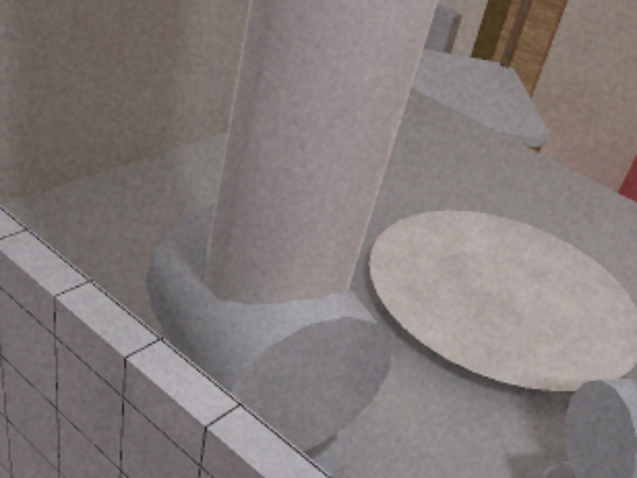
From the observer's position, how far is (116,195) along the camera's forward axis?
74.9cm

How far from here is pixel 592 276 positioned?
0.76 metres

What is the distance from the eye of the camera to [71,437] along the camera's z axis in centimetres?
39.0

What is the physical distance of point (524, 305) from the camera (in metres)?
0.72

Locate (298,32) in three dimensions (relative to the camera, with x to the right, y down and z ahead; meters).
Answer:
(-0.008, -0.084, 0.323)

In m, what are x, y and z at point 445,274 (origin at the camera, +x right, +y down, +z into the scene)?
(0.120, 0.033, 0.735)

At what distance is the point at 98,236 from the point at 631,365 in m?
0.47

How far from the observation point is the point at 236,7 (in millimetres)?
809

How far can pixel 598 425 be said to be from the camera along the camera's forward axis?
439 mm

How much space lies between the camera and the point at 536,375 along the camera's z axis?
623mm

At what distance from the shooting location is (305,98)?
0.34m

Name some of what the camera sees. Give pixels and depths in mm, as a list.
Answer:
- plate (505,301): 717 mm
